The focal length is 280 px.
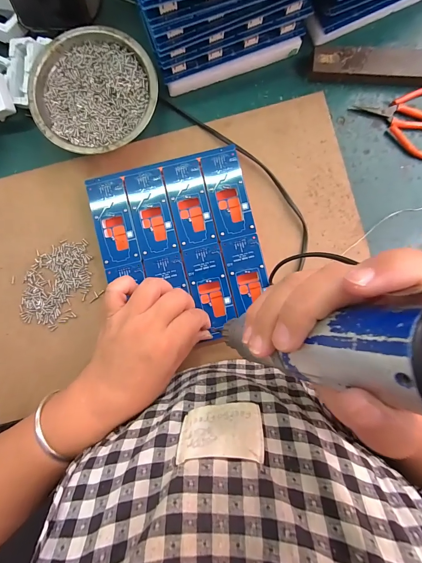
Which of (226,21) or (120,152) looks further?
(120,152)

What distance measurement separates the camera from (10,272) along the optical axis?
0.297 metres

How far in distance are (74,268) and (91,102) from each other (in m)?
0.175

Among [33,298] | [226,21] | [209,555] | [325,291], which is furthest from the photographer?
[33,298]

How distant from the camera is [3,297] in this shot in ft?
0.970

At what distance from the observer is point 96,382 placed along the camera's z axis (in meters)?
0.227

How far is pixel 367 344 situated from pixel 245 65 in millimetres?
326

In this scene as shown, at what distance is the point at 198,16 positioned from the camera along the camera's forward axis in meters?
0.236

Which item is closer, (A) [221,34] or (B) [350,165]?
(A) [221,34]

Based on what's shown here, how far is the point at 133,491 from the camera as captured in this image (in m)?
0.178

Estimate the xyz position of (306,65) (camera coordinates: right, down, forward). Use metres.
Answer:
(0.105, -0.245, 0.310)

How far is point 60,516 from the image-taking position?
0.585ft

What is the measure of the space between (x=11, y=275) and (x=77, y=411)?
17.5 centimetres

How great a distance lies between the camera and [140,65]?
27.0 cm

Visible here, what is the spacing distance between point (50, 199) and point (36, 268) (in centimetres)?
7.9

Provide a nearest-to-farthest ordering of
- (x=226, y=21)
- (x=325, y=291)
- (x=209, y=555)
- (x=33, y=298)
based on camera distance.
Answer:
(x=325, y=291) → (x=209, y=555) → (x=226, y=21) → (x=33, y=298)

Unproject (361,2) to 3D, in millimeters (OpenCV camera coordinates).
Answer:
(154, -289, 283)

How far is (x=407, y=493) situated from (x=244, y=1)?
0.396m

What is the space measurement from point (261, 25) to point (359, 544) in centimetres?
41.1

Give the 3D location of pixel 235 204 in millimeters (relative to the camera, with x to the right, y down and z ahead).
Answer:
(24, -81, 289)

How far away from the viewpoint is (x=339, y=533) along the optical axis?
0.162 m

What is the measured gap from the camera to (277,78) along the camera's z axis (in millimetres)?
310

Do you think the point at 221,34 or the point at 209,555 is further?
the point at 221,34
